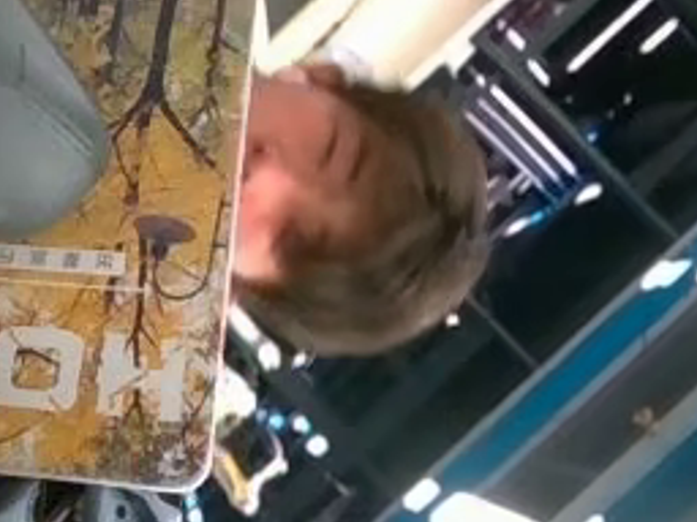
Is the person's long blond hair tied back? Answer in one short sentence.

No, the person's hair is short and brown.

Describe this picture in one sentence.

A flat, round-cornered item printed with bare trees on a yellow background is close to the camera on the left, with a rounded grey shape over it and a person's head turned sideways behind it, against a dark background with bright lights.

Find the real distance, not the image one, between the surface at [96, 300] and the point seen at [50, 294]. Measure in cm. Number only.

0.5

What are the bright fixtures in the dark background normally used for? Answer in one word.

Lighting

